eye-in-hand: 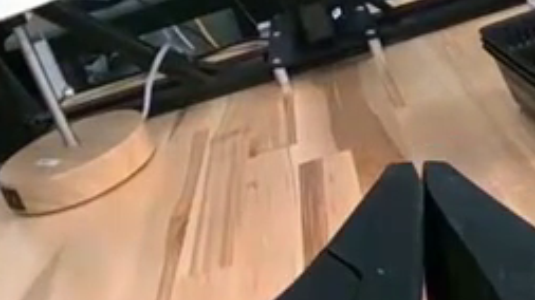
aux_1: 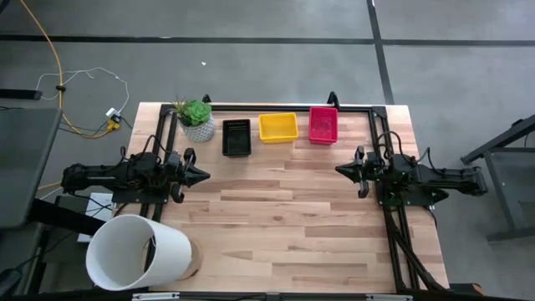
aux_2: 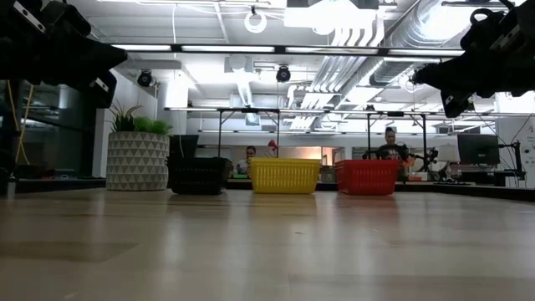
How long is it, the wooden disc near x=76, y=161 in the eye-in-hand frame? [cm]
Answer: roughly 13.6 centimeters
